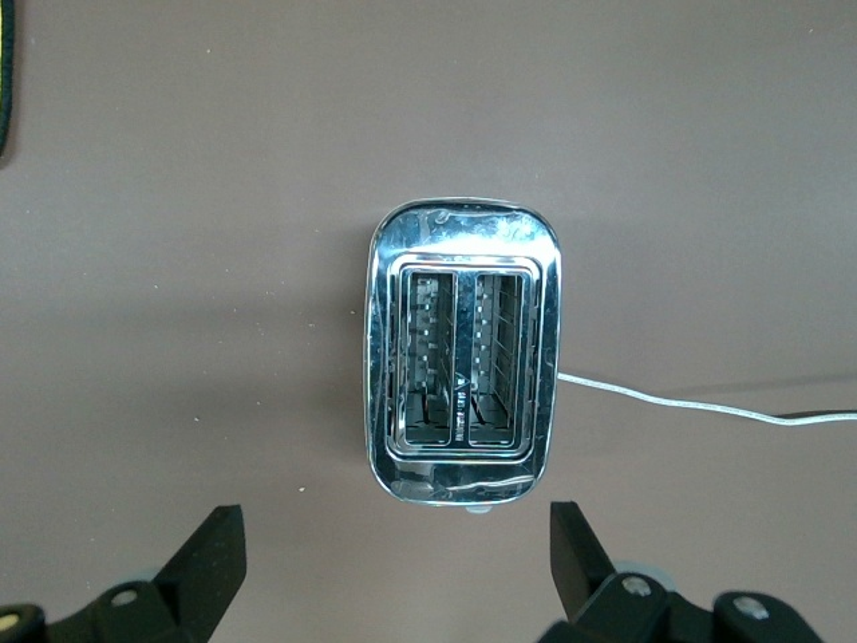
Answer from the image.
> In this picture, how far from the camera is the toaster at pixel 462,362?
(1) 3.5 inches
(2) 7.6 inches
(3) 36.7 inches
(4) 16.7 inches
4
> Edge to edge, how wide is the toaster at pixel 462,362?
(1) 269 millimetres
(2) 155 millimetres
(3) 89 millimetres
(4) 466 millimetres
2
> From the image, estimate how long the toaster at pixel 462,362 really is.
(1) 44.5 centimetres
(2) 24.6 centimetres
2
